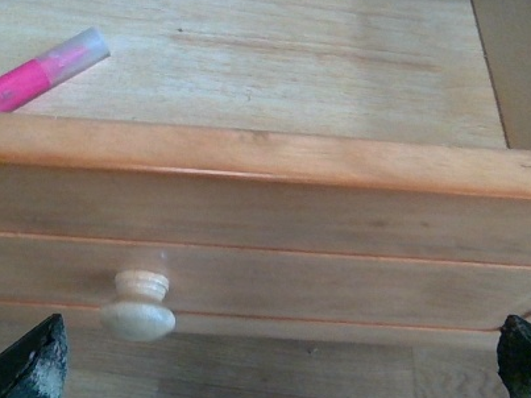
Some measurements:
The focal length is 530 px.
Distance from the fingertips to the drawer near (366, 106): 18.7 cm.
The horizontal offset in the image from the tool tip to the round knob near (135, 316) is 3.7 cm to the left.
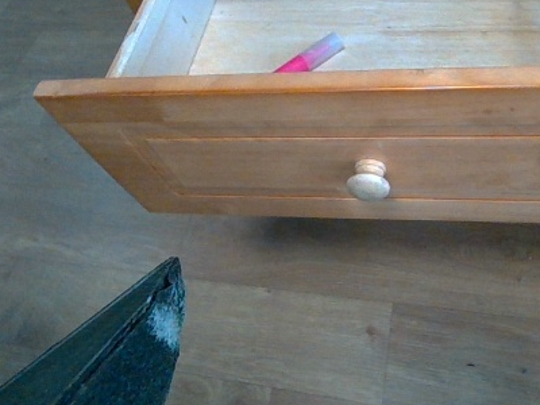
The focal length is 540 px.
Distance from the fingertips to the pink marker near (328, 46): 33.8 cm.
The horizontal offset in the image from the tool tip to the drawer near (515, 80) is 6.8 cm to the right.
